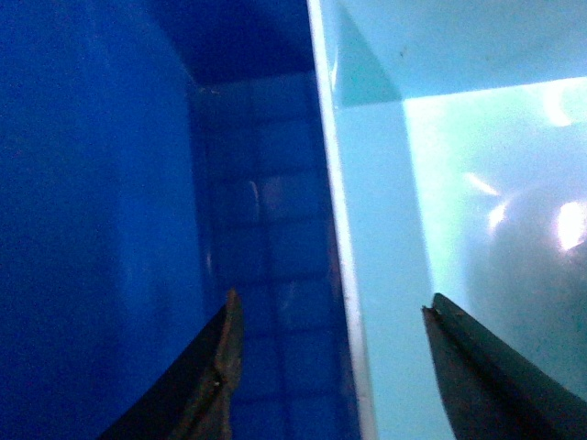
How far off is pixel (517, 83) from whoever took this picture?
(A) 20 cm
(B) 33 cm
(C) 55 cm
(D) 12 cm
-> (A) 20 cm
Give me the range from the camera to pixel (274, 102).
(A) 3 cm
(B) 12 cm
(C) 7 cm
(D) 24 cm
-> (D) 24 cm
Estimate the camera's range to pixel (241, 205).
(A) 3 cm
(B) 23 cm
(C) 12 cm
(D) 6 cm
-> (B) 23 cm
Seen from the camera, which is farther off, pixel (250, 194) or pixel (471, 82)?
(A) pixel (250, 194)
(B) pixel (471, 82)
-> (A) pixel (250, 194)
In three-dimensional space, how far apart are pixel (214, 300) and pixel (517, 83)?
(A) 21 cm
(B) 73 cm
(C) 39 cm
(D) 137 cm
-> (A) 21 cm
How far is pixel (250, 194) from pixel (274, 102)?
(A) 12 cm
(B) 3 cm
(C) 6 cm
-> (C) 6 cm
